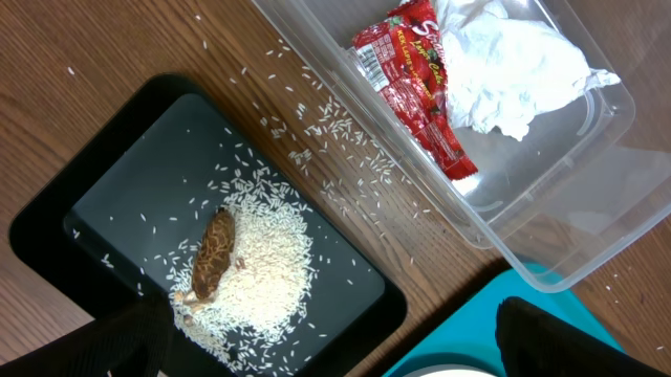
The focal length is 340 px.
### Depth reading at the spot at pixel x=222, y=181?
11.4 inches.

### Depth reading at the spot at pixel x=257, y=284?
12.0 inches.

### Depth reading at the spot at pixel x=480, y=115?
10.0 inches.

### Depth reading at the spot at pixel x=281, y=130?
11.3 inches.

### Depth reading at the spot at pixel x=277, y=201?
11.6 inches.

